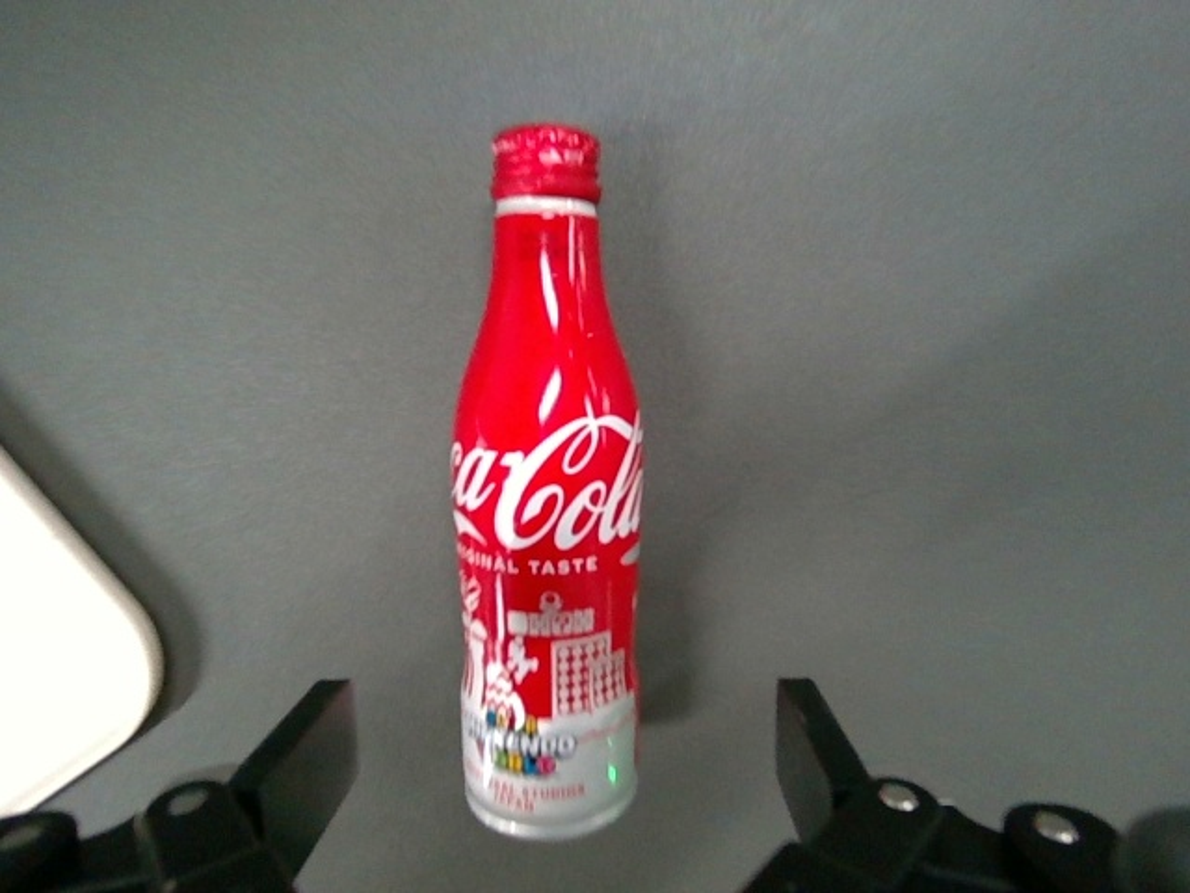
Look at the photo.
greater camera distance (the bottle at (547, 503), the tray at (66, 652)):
the tray
